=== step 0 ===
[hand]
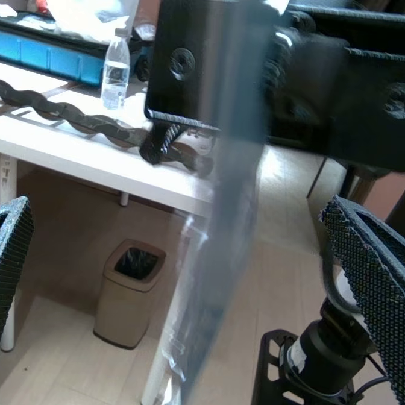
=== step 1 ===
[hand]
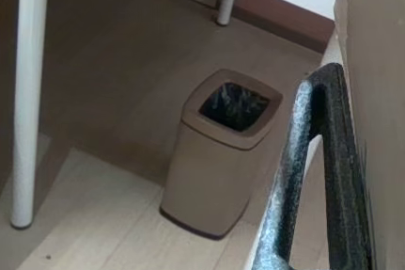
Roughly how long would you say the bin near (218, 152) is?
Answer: In the real world, the longest dimension of the bin near (218, 152) is about 35.4 centimeters.
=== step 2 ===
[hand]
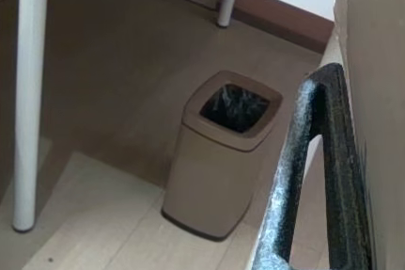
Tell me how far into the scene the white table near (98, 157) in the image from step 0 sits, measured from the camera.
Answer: The scene depth at the white table near (98, 157) in the image from step 0 is 80.0 centimeters.
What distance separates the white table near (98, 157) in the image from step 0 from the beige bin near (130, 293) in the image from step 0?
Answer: The real-world distance between the white table near (98, 157) in the image from step 0 and the beige bin near (130, 293) in the image from step 0 is approximately 50.9 centimeters.
